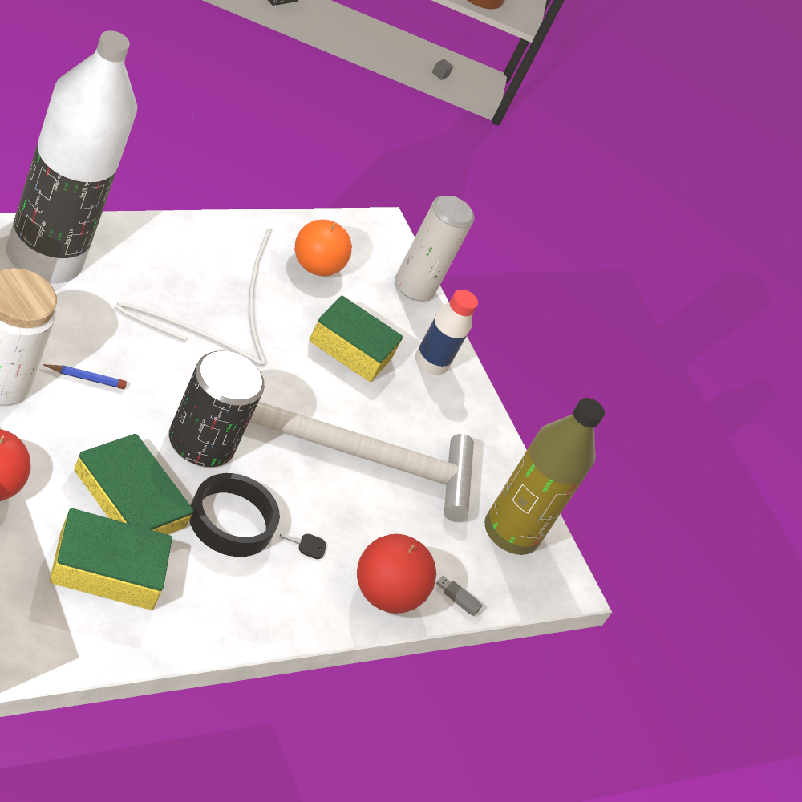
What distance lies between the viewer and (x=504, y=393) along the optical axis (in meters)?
3.672

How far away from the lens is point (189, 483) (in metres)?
2.021

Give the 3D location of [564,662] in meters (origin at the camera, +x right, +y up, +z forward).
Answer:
(0.277, -0.442, 3.275)

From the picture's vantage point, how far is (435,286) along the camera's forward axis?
233.0 centimetres

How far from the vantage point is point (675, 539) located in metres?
3.574

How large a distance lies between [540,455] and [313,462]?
25.3cm

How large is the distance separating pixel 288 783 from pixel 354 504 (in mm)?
958

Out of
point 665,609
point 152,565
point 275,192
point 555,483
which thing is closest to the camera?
point 152,565

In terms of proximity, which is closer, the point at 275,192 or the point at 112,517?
the point at 112,517

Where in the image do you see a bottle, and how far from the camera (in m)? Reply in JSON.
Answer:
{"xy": [447, 333], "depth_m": 2.222}

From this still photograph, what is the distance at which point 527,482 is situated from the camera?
2.056 m

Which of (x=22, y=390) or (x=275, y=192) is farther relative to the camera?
(x=275, y=192)

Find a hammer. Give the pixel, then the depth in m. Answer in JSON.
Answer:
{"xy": [383, 453], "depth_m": 2.121}

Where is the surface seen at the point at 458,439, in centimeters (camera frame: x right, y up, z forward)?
(6.5, -4.4, 217.5)

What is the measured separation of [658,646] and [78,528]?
1.710 m

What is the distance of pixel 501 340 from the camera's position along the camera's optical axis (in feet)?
12.371

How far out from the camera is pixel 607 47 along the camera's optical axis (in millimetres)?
4624

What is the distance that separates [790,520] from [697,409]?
0.294 meters

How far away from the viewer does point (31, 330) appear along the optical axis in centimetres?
192.2
